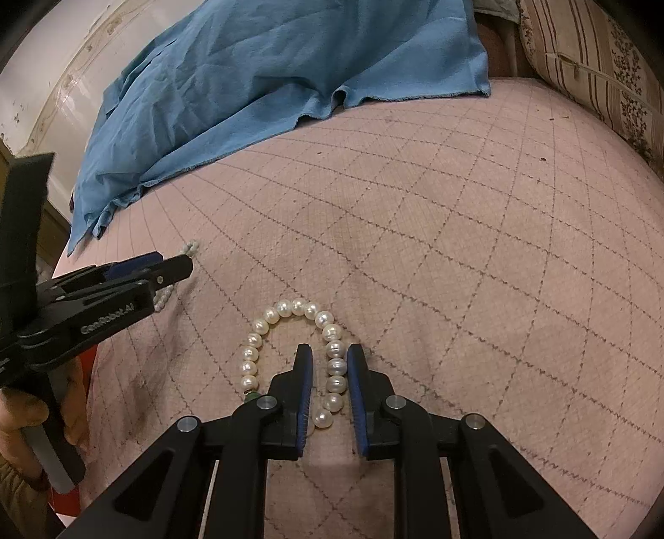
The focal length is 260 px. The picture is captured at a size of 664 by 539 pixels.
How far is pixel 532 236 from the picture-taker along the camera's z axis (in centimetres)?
12.1

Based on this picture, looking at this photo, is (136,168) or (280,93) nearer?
(280,93)

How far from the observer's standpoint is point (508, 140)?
17.7cm

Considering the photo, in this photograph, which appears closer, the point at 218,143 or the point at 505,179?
the point at 505,179

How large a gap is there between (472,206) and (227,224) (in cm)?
19.8

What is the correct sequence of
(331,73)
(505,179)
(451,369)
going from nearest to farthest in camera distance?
(451,369) < (505,179) < (331,73)

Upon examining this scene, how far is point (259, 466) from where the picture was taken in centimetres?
4.9

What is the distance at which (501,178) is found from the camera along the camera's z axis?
0.154 meters

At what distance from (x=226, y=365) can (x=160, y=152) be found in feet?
1.482

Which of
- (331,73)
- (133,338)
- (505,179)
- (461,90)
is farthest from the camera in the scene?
(331,73)

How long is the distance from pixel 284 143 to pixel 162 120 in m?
0.265

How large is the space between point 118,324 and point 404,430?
13.1cm

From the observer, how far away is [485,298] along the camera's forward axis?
0.371 ft

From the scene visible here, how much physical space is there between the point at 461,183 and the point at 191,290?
0.220 metres

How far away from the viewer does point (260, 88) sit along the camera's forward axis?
1.047 feet

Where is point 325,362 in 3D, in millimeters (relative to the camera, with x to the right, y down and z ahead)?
(-3, 45, 121)

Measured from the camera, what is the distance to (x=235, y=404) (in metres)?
0.121

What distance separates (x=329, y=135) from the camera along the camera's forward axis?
264mm

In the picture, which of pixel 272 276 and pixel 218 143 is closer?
pixel 272 276

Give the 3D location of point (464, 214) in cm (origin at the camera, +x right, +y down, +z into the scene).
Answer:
(8.3, -3.5, 14.6)

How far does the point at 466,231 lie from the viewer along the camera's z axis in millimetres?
139

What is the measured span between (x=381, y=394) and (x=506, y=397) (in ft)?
0.196

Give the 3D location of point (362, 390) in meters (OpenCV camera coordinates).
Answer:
(0.011, 0.041, 0.082)
